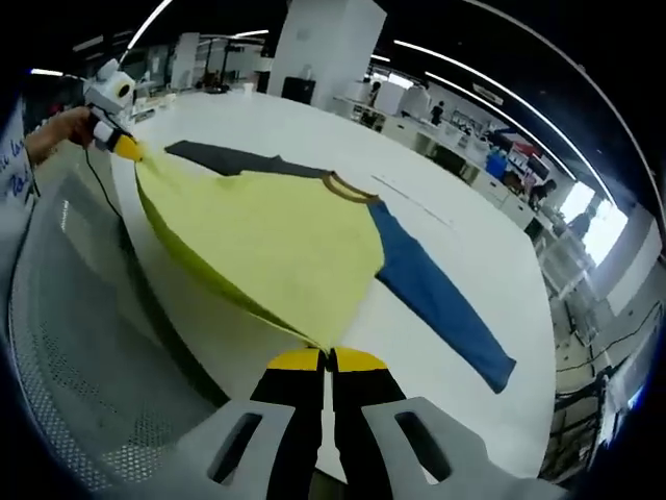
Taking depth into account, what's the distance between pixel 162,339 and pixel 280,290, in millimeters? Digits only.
159
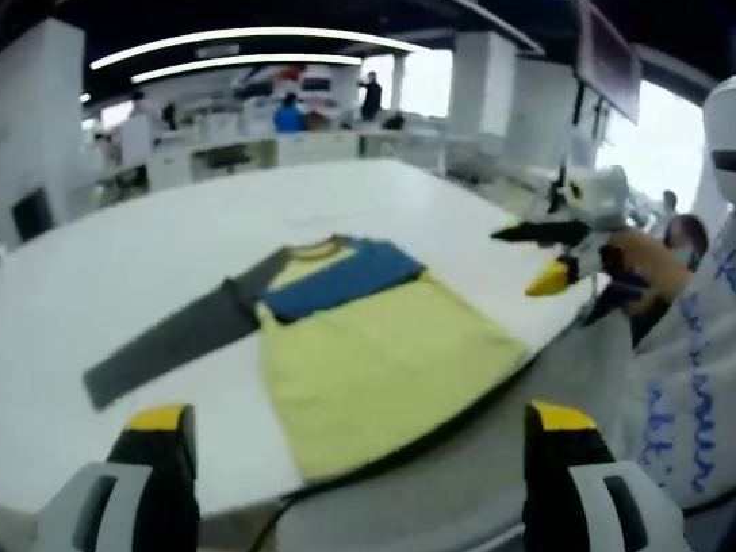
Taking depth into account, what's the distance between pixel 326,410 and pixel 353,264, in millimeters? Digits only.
310
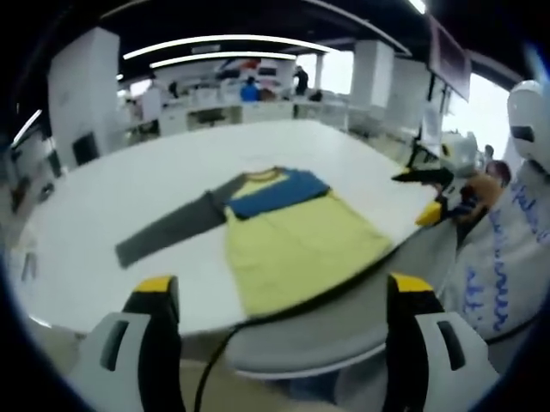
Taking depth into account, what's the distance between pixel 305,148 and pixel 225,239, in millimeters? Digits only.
624
